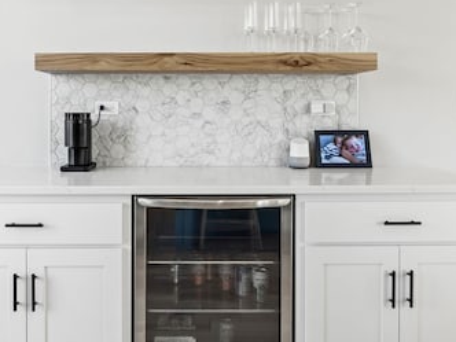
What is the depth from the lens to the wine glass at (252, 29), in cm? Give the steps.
Edges: (250, 2), (252, 51)
Actual size parallel to the image plane ≈ 22.9 cm
Size in pixels = √((252 - 250)² + (51 - 2)²) = 49 px
Focal length ≈ 650 px
Distance from the camera = focal length × actual size / size in pixels = 650 × 22.9 / 49 = 303.8 cm
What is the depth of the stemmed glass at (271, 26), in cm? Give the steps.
Edges: (273, 1), (273, 52)
Actual size parallel to the image plane ≈ 23.2 cm
Size in pixels = 52 - 1 = 51 px
Distance from the camera = focal length × actual size / size in pixels = 650 × 23.2 / 51 = 295.7 cm
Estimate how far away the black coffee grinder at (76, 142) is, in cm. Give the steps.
Edges: (78, 112), (78, 171)
Actual size parallel to the image plane ≈ 26.1 cm
Size in pixels = 171 - 112 = 59 px
Distance from the camera = focal length × actual size / size in pixels = 650 × 26.1 / 59 = 287.5 cm
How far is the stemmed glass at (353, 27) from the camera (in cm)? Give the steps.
Edges: (355, 2), (352, 52)
Actual size parallel to the image plane ≈ 23.6 cm
Size in pixels = √((355 - 352)² + (52 - 2)²) = 50 px
Distance from the camera = focal length × actual size / size in pixels = 650 × 23.6 / 50 = 306.8 cm
